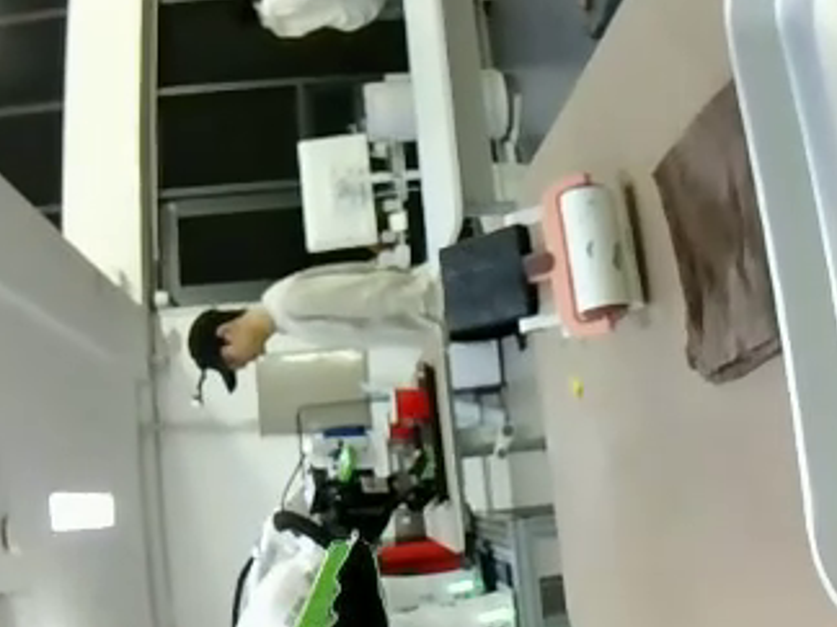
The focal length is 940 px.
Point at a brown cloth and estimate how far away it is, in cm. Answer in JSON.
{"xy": [703, 181], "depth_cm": 59.3}
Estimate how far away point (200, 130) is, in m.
6.595
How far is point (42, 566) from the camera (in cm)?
374.4
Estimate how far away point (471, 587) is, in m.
2.726
